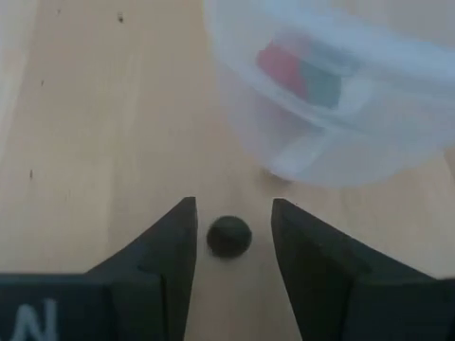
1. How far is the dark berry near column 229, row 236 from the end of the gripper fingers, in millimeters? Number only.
11
